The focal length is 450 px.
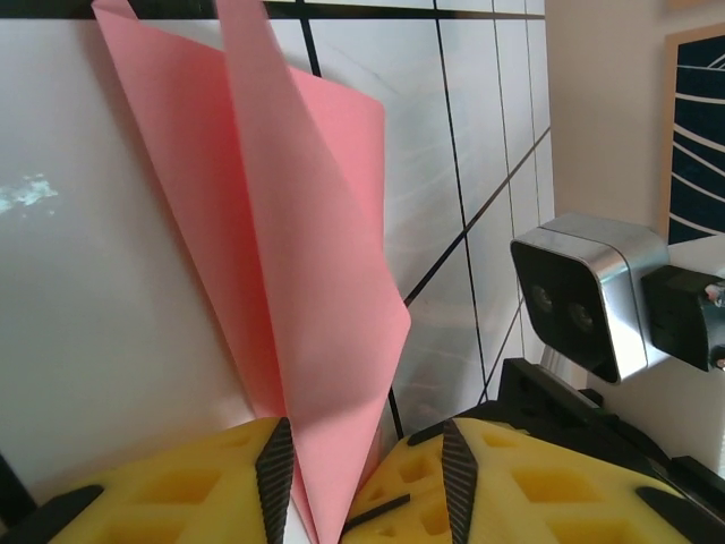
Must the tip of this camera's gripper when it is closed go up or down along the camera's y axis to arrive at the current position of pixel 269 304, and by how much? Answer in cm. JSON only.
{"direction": "up", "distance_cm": 2.7}

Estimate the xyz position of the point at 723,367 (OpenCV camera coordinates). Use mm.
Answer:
(93, 24, 113)

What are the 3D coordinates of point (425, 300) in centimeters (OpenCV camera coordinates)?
(2.7, 1.1, 18.9)

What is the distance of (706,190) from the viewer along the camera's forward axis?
1.536 feet

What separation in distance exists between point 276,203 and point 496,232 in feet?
0.71

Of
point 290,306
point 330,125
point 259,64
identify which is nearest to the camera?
point 259,64

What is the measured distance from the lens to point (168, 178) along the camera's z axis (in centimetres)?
8.2

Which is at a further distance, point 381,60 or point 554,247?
point 381,60

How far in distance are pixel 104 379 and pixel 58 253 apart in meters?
0.02

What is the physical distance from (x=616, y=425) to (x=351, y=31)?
15.4 centimetres

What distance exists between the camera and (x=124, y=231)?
0.08 m

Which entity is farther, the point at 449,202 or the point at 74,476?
the point at 449,202

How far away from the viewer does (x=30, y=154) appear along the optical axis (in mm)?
64

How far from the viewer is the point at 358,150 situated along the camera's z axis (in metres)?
0.14

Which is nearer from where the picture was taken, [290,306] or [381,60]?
[290,306]

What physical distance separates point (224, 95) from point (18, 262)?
50 millimetres

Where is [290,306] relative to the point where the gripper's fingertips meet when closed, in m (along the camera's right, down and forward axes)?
(-0.018, -0.027, 0.010)

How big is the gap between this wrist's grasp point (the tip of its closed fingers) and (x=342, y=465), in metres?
0.04

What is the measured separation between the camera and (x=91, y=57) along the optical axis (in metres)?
0.07

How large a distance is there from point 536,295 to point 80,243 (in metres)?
0.13

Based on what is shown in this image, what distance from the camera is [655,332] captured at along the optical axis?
0.12 m

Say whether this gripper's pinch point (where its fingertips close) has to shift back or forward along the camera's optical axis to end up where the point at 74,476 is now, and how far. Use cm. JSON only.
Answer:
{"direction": "back", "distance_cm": 2.3}

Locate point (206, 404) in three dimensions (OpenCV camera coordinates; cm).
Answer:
(-3.2, 2.7, 9.3)

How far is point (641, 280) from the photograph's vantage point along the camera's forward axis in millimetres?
117

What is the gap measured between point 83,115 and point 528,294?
136 mm

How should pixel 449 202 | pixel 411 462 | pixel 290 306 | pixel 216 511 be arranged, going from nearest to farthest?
pixel 216 511 < pixel 290 306 < pixel 411 462 < pixel 449 202

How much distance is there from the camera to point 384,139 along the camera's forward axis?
0.15m
